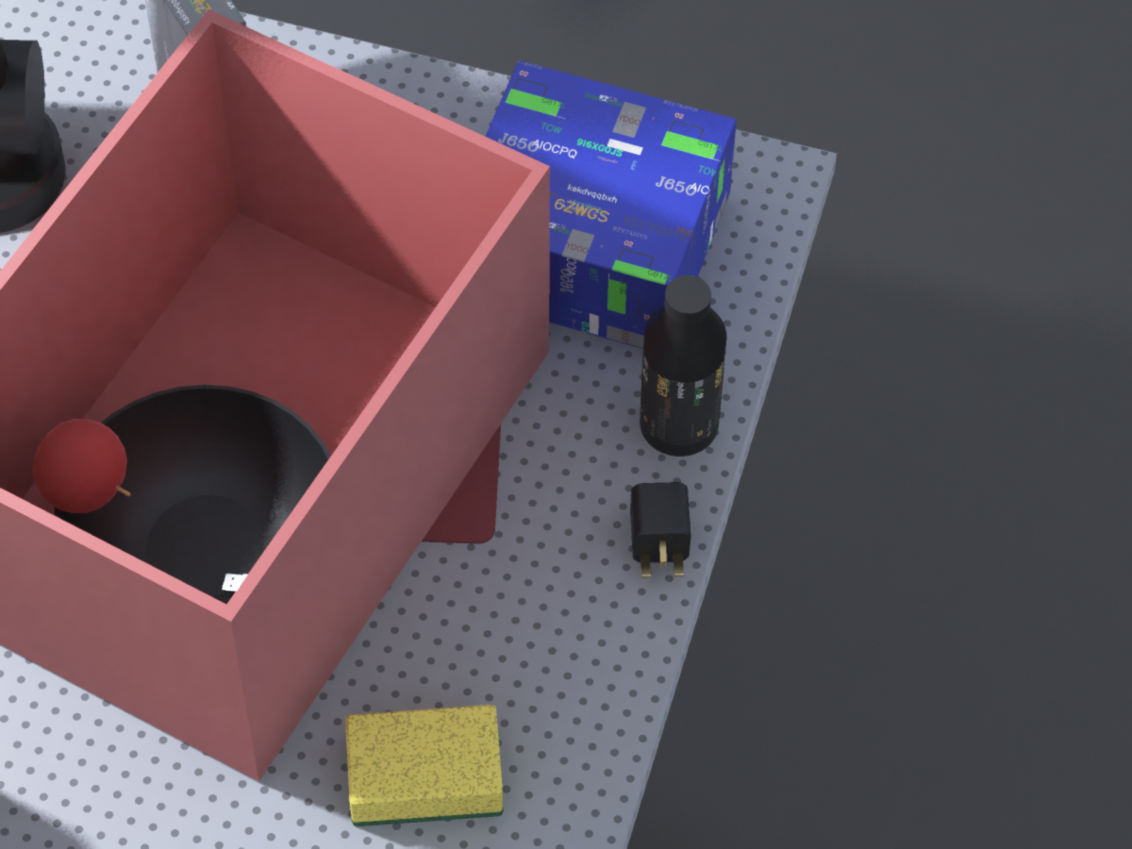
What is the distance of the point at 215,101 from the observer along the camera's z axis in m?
2.174

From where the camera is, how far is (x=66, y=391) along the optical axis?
7.088 ft

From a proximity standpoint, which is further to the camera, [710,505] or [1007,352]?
[1007,352]

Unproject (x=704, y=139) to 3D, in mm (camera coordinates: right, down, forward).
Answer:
(96, -199, 2229)

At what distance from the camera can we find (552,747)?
6.835ft

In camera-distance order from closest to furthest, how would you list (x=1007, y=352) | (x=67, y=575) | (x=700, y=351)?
1. (x=67, y=575)
2. (x=700, y=351)
3. (x=1007, y=352)

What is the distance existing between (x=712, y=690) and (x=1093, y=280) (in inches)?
22.97

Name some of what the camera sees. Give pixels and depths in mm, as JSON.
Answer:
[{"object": "bottle", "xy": [683, 370], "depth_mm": 2106}, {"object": "box", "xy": [618, 192], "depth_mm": 2204}]

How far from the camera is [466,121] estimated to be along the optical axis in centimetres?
234.9

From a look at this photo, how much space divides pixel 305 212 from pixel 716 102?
102.6 centimetres

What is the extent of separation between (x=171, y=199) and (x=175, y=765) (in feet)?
1.276

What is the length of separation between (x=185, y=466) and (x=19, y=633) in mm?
171

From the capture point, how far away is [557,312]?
2.239 meters

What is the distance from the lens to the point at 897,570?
292.3 centimetres

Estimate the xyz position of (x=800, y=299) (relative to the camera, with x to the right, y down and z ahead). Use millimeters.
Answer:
(226, -120, 3078)

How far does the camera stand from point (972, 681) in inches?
112.76

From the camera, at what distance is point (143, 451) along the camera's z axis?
216.2cm

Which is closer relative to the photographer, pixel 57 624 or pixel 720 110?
pixel 57 624
